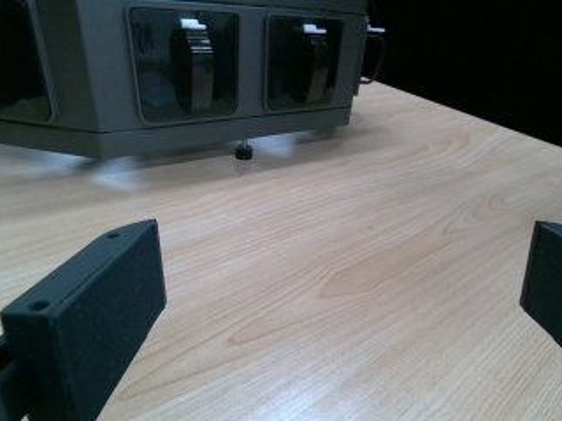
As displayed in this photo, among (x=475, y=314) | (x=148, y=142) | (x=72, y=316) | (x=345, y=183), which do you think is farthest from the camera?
(x=345, y=183)

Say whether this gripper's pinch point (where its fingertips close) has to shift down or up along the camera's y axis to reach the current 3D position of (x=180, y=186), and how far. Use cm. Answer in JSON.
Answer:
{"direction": "up", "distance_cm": 2.6}

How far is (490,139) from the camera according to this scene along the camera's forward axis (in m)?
0.50

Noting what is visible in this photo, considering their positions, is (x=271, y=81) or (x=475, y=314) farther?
(x=271, y=81)

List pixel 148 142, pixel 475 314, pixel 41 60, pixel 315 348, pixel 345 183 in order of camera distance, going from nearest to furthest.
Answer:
1. pixel 315 348
2. pixel 475 314
3. pixel 41 60
4. pixel 148 142
5. pixel 345 183

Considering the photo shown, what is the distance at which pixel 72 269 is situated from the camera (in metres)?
0.07

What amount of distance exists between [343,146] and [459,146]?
15.5 centimetres

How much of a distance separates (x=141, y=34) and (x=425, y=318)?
257 millimetres

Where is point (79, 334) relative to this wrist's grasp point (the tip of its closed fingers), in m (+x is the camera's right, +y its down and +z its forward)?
(-0.050, 0.013, -0.048)

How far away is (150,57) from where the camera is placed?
10.82 inches

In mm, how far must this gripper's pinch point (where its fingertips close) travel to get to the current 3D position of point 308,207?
178

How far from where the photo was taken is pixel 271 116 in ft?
1.17

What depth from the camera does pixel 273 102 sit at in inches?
13.61

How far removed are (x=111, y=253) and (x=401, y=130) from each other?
46.4cm

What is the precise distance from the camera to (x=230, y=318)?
0.616 feet

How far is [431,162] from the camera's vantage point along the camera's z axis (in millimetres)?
397

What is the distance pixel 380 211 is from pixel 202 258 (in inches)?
5.63

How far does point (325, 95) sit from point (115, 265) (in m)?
0.33

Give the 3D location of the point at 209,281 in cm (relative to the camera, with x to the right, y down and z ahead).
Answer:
(-3.8, 3.9, 21.0)

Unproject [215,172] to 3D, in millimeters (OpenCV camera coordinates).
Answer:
(-55, -32, 330)

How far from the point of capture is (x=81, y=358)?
2.55 inches

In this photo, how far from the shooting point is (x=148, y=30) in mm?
268

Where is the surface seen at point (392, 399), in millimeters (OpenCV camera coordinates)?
(47, 79, 155)

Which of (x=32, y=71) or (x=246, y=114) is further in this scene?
(x=246, y=114)

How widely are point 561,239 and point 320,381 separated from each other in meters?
0.11

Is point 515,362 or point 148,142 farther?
point 148,142

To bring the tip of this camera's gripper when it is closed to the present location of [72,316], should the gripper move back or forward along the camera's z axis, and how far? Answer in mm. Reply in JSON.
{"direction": "back", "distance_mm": 49}
